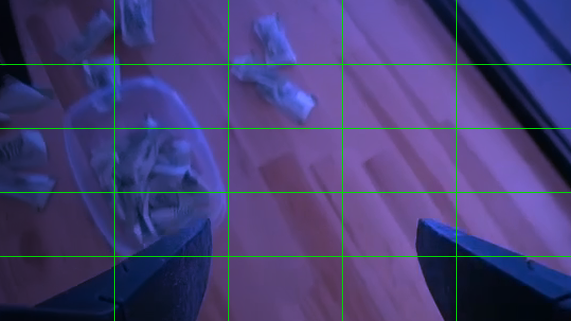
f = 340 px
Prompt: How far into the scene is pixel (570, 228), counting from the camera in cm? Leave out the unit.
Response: 33.8

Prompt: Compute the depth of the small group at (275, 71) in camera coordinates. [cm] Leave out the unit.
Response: 35.9

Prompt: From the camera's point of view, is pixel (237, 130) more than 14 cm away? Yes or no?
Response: yes

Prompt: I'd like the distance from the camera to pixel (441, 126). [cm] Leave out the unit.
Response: 36.0

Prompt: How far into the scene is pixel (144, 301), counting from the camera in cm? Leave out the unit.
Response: 6.4

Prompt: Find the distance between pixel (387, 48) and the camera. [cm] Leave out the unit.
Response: 38.6

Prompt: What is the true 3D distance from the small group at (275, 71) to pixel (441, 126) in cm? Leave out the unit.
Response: 18.2

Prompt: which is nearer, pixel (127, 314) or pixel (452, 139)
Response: pixel (127, 314)

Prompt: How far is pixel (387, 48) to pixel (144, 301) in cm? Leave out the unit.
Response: 38.2

